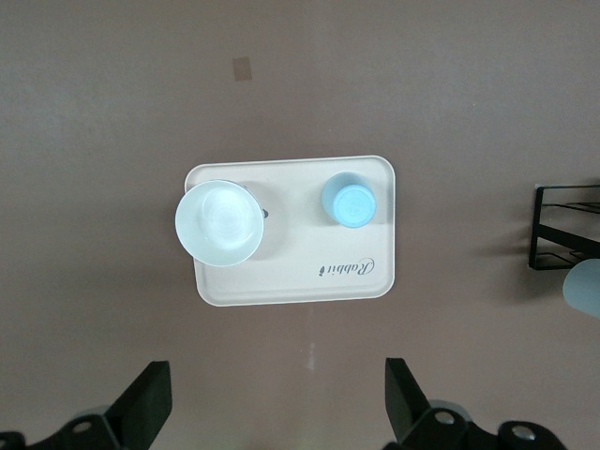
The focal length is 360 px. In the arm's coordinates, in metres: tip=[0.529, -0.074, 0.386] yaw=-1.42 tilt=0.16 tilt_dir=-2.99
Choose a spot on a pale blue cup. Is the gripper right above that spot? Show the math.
Pale blue cup: at (349, 201)
Where the gripper would land: (295, 207)
Offset right in the picture: about 0.069 m
Offset up in the picture: about 0.023 m
Picture right, in the arm's axes = (cos(yaw), sin(yaw)) = (cos(-1.42), sin(-1.42)) = (0.150, -0.989)
Picture up, in the arm's axes = (-sin(yaw), cos(yaw)) = (0.989, 0.150)
Move = offset right * picture right + offset up * picture up = 0.069 * (0.150, -0.989) + 0.023 * (0.989, 0.150) = (0.033, -0.065) m
Target = tip + move = (0.529, -0.074) + (0.033, -0.065) = (0.562, -0.139) m
Distance to move = sqrt(0.033^2 + (-0.065)^2) = 0.073 m
Lined up (within 0.02 m)? 0.073 >= 0.02, so no
